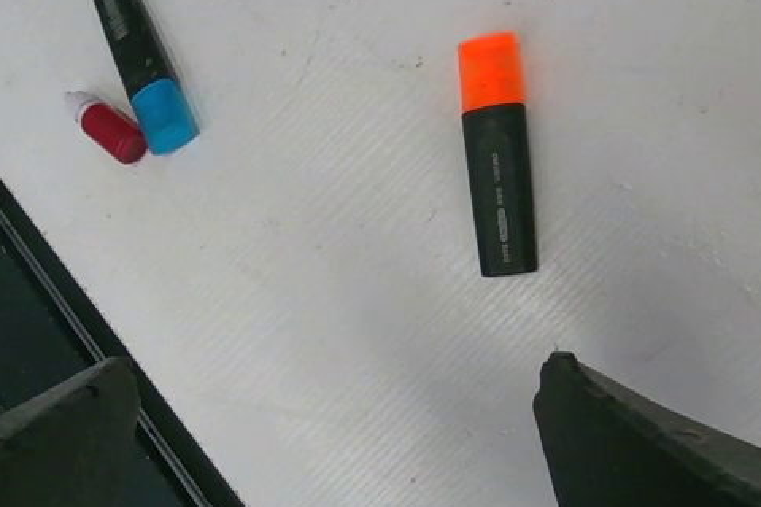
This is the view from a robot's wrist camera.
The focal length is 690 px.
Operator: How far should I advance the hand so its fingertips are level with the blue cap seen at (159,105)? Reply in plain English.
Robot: It's 0.221 meters.
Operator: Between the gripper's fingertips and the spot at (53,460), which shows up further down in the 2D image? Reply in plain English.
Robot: The spot at (53,460) is further down in the 2D image.
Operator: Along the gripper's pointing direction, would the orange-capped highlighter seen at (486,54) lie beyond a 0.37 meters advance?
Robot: No
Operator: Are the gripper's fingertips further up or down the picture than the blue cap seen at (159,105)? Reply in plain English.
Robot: The gripper's fingertips are further down in the picture.
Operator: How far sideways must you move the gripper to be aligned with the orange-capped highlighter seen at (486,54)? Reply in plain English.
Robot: That's 0.065 meters to the right.
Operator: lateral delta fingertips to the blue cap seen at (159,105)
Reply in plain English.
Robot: For the blue cap seen at (159,105): 0.094 meters to the left.
